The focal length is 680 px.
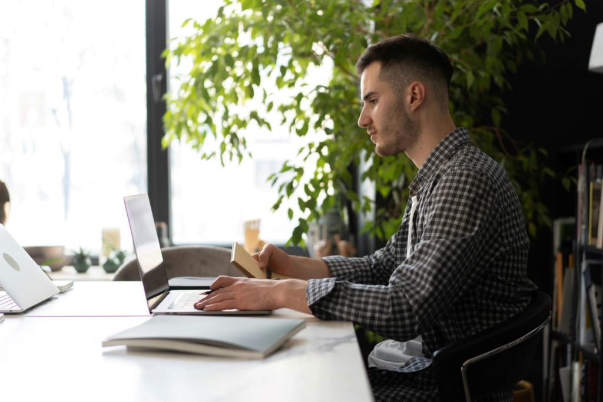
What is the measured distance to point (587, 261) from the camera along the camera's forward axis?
2.47m

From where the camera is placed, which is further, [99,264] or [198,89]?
[99,264]

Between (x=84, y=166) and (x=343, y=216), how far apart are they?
144cm

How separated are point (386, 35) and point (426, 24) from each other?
160 mm

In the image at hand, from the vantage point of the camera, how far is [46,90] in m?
3.61

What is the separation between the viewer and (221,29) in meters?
2.49

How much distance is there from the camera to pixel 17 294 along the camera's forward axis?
1.46m

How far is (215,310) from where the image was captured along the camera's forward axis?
1.35m

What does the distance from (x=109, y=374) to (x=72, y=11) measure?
10.0ft

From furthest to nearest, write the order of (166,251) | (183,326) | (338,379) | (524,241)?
(166,251)
(524,241)
(183,326)
(338,379)

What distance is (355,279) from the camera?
5.62 feet

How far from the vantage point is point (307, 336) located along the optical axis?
3.94 ft

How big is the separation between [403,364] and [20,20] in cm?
299

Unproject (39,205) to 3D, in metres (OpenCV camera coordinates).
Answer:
(-1.40, 0.02, 3.65)

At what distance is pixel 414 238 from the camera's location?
1.53 metres

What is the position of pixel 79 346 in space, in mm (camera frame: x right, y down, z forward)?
(-377, 247, 1158)

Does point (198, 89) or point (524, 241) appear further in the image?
point (198, 89)

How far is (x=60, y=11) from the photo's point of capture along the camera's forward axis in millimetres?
3611

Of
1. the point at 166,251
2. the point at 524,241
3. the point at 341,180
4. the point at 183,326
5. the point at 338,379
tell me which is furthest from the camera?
the point at 341,180

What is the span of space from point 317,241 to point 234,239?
1.98ft

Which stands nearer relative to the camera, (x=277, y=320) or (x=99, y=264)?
(x=277, y=320)

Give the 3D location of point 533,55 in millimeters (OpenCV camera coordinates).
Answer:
(1003, -631, 2951)

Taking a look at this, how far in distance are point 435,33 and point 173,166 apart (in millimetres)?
1818
